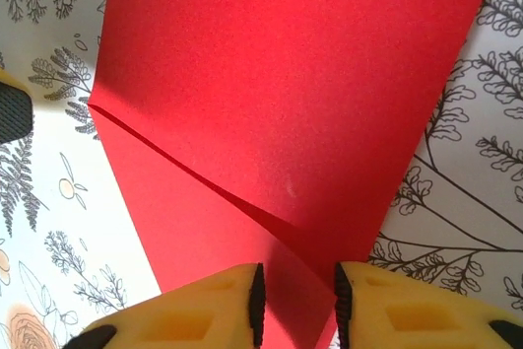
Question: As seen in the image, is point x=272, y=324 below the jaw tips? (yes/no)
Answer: Yes

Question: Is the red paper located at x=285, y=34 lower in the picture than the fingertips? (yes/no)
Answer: No

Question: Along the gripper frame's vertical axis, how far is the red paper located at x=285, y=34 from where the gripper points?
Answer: 54 mm up

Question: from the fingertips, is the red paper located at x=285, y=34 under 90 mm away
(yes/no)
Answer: Yes

